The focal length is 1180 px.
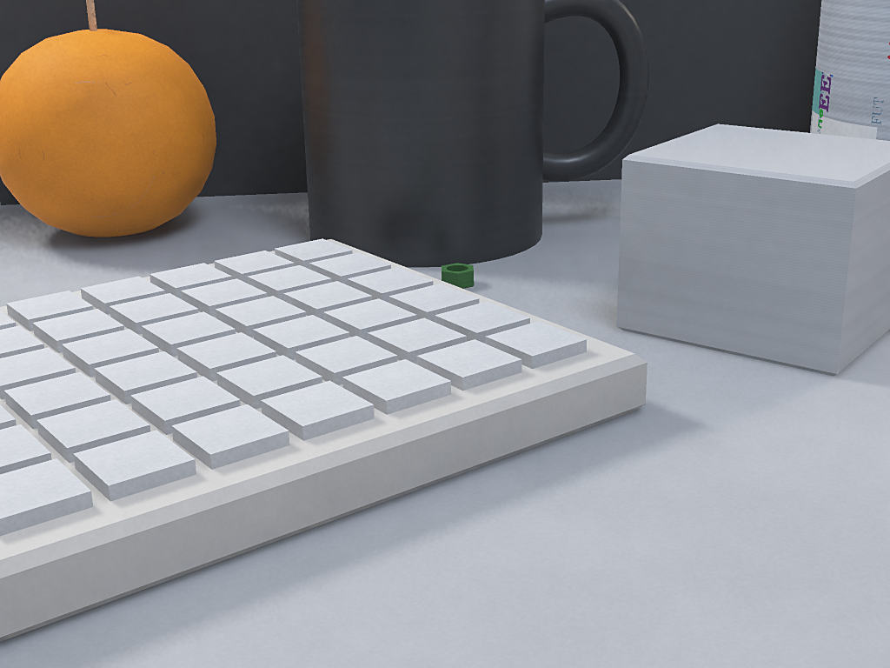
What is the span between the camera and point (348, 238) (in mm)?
381

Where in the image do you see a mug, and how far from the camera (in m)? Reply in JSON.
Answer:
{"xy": [444, 122], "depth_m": 0.361}

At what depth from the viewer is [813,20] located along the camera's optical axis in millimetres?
476

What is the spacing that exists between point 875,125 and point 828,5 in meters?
0.05

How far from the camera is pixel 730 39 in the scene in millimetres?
475

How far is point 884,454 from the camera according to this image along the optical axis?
24.4 cm

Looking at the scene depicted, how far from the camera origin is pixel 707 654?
18.1 centimetres

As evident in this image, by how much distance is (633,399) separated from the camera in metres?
0.26

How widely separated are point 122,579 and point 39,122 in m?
0.22

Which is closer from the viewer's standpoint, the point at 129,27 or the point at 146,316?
the point at 146,316

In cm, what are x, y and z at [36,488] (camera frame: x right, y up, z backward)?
(-6.9, -2.6, -19.9)

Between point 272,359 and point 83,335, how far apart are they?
0.161 feet

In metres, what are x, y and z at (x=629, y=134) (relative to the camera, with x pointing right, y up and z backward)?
(0.063, 0.068, -0.404)

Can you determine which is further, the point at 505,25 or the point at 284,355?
the point at 505,25

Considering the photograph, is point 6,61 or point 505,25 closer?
point 505,25

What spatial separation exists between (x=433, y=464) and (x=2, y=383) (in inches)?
3.60

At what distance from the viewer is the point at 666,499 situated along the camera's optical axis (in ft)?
0.75

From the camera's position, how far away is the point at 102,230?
1.310 ft

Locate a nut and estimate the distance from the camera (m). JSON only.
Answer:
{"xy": [458, 275], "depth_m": 0.352}
